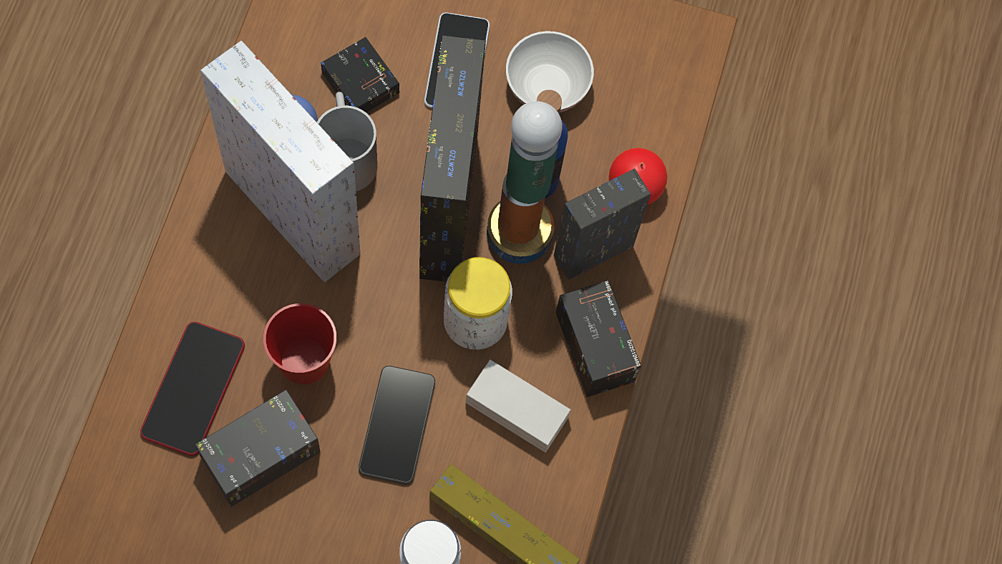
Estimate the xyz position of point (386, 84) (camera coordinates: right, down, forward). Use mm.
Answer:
(-150, -258, 2277)

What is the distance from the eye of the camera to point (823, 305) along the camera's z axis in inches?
123.79

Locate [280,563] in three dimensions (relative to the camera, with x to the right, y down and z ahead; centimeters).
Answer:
(-26.3, 33.7, 208.7)

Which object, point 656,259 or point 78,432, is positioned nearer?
point 656,259

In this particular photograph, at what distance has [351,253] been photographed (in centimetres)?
219.6

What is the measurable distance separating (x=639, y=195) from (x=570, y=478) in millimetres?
358

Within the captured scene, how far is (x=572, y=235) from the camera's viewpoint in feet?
6.925

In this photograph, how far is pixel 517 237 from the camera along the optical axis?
2179 millimetres

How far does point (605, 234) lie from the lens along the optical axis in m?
2.133

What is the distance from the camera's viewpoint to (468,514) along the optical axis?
6.819ft

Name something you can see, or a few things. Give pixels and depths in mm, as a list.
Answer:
- phone [192,388]: 2147 mm

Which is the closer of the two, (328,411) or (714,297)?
(328,411)

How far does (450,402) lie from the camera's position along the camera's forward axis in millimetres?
2165

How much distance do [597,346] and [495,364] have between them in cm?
12.8

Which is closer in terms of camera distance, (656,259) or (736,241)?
(656,259)

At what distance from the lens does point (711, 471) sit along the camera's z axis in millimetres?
3028

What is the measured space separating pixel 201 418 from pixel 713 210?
1338 mm

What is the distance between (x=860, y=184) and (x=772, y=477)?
591mm
